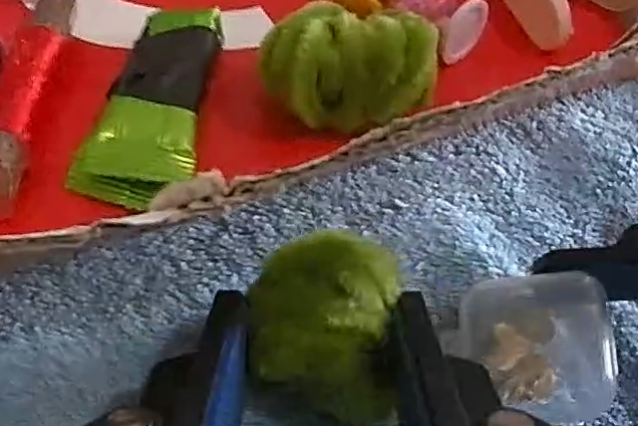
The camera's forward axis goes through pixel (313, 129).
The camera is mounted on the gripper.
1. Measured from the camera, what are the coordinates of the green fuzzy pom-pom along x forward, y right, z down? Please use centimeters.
[10.5, 0.0, 3.4]
